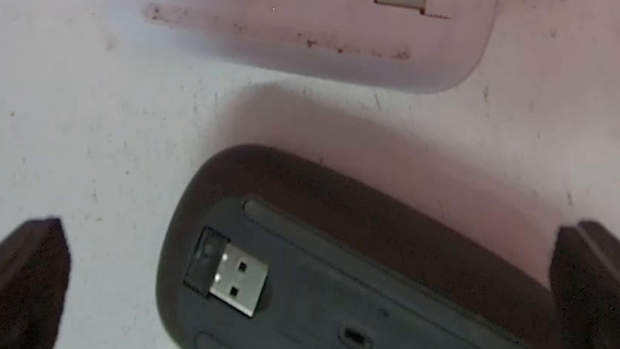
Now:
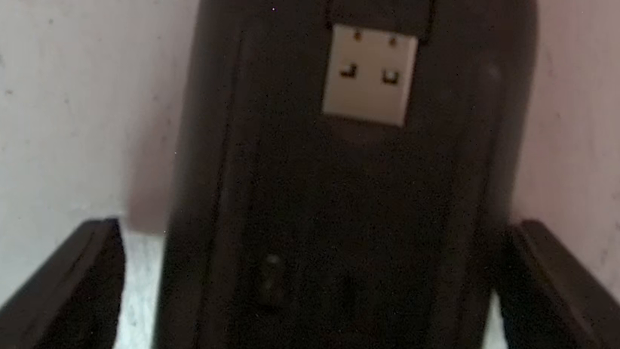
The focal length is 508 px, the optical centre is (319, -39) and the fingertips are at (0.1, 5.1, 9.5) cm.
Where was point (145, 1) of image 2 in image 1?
[184, 161]
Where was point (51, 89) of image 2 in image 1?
[125, 218]
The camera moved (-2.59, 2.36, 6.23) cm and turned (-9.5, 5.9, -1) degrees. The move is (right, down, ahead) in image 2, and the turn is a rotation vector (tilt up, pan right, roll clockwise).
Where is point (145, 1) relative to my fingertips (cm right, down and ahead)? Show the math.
Match in image 1: (184, 161)
Lens distortion: small, but non-square pixels can throw off triangulation
Depth ≈ 9.9 cm
Right of the camera = (x − centre x) × depth / focal length = (145 − 319) × 9.9 / 508 = -3.4 cm
Down from the camera = (y − centre y) × depth / focal length = (1 − (-39)) × 9.9 / 508 = 0.8 cm
From the fingertips = (right, down, depth) − fingertips = (-3.4, 0.8, 9.9) − (0.1, 5.1, 9.5) = (-3.5, -4.3, 0.4) cm
Would closing now pinch that exact spot? no
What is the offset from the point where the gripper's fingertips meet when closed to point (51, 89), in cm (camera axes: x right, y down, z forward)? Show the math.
Match in image 1: (125, 218)
Lens distortion: small, but non-square pixels can throw off triangulation
Depth ≈ 10.3 cm
Right of the camera ≈ -5.4 cm
Down from the camera ≈ 2.4 cm
From the fingertips = (right, down, depth) − fingertips = (-5.4, 2.4, 10.3) − (0.1, 5.1, 9.5) = (-5.5, -2.7, 0.8) cm
Would closing now pinch that exact spot? no
